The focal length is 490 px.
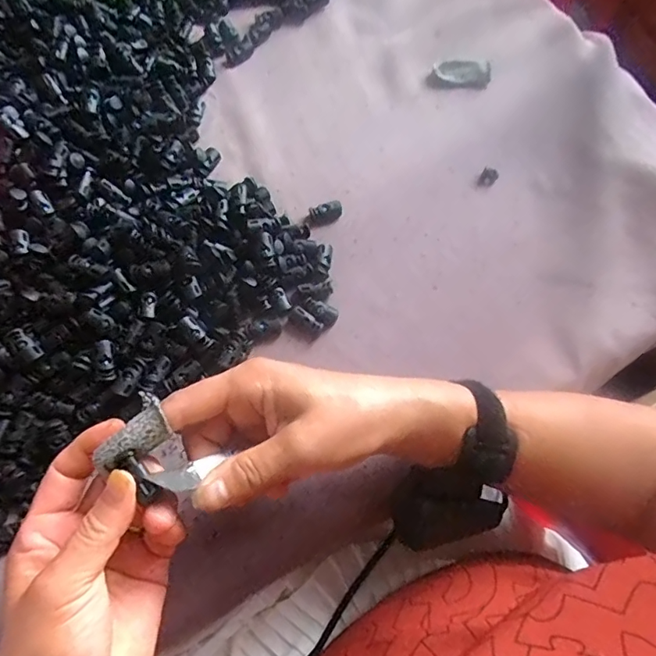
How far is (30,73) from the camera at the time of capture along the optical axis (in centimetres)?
39.1

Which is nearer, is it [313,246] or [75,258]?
[75,258]

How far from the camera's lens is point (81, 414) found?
321 millimetres

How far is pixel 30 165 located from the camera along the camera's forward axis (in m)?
0.36

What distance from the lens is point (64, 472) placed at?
0.26 m

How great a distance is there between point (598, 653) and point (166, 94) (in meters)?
0.48

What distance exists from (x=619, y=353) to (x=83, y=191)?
42.9 centimetres

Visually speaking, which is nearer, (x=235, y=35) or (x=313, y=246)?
(x=313, y=246)

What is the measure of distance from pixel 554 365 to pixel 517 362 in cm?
2.9

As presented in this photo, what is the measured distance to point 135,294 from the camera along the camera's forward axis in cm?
34.1

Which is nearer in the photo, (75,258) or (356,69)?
(75,258)

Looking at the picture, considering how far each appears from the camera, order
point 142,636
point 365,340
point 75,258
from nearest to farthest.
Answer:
point 142,636
point 75,258
point 365,340

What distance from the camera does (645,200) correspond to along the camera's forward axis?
420 millimetres

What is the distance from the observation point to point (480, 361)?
1.228ft

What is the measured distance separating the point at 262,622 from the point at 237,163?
0.37m

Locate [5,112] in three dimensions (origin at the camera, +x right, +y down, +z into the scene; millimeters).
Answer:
(-239, -159, 362)

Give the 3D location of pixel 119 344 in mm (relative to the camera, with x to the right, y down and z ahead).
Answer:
(-140, 11, 329)

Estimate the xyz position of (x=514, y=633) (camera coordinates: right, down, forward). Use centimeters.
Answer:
(8.0, 13.1, 20.9)

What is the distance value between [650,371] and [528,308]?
20.09 inches

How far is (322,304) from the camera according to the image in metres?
0.37

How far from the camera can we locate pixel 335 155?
0.44 m

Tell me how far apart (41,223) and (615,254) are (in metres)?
0.45

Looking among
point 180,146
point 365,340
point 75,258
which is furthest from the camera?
point 180,146
